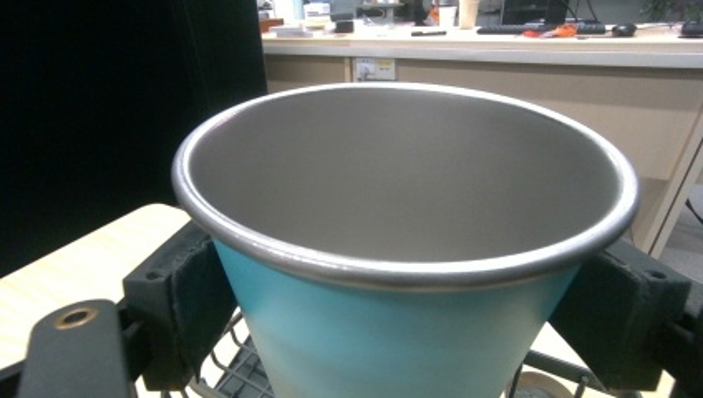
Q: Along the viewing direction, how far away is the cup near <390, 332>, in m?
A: 0.051 metres
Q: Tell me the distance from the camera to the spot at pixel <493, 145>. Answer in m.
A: 0.103 metres
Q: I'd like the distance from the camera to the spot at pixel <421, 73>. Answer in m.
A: 1.416 metres
